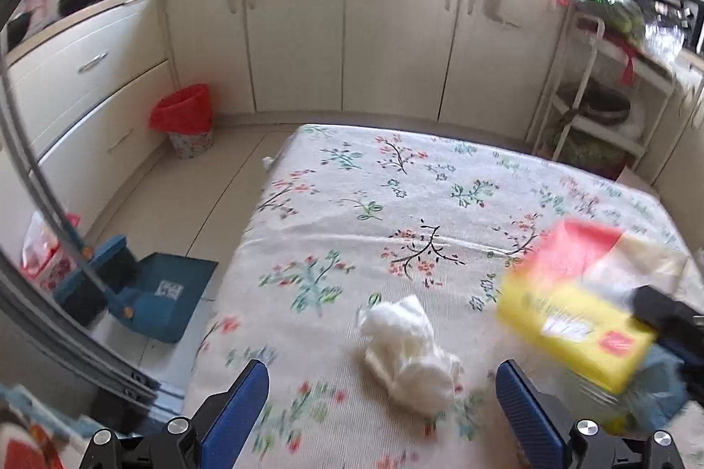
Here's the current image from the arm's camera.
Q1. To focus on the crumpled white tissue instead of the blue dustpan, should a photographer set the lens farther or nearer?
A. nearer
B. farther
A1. A.

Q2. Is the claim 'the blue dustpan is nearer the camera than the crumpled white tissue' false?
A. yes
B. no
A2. A.

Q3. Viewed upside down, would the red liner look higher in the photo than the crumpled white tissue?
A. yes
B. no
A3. B.

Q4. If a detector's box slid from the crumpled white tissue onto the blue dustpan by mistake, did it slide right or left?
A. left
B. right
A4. A.

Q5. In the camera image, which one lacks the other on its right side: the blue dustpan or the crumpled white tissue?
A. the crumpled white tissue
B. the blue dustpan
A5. A.

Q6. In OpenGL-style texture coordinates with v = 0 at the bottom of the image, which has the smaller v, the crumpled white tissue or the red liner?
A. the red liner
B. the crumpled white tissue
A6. B.

